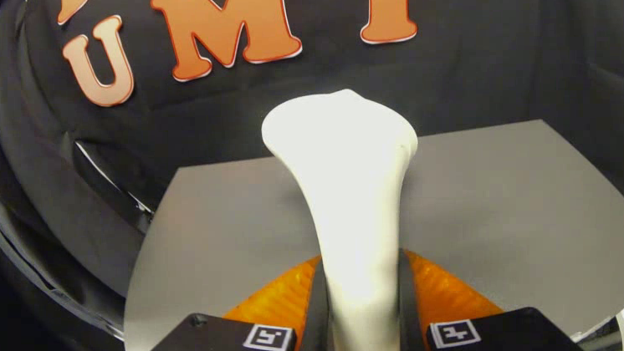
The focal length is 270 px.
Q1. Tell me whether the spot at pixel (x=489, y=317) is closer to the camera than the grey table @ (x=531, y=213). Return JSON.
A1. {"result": true}

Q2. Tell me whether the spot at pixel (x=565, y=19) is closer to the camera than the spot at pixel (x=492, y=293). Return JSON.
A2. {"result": false}

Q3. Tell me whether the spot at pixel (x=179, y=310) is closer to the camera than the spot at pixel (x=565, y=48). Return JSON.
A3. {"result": true}

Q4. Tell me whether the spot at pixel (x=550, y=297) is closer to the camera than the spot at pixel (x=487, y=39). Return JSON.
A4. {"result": true}

